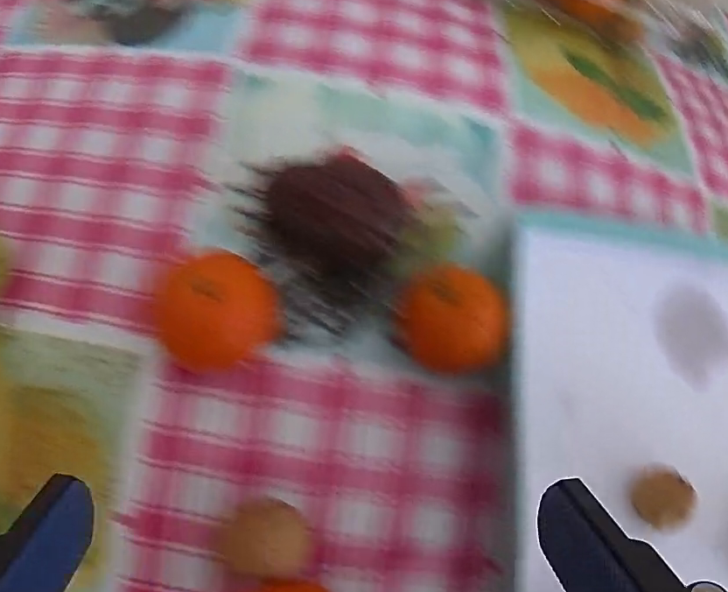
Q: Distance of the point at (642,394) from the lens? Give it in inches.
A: Close to 7.8in.
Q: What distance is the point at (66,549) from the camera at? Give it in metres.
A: Close to 0.083m.
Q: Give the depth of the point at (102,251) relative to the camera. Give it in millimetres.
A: About 176mm from the camera.
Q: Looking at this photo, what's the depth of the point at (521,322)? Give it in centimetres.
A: It's about 16.5cm away.
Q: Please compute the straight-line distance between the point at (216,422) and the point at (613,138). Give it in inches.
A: roughly 8.8in
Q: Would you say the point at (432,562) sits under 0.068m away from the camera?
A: no
